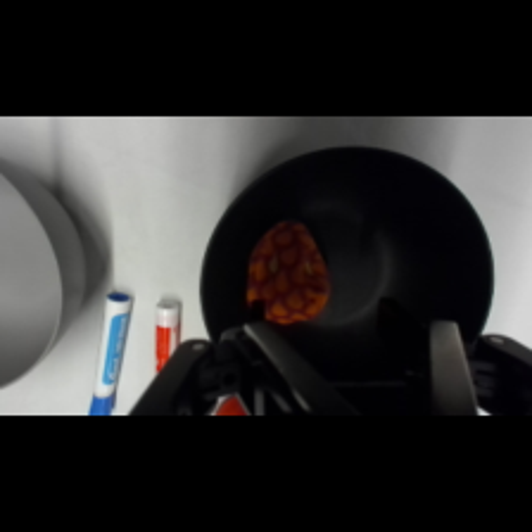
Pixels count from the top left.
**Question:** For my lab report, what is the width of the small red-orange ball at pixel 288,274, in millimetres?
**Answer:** 56 mm

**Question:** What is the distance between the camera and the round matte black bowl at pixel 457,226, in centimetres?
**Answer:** 17.4 cm

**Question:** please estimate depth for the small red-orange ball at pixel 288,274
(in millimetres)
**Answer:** 203 mm

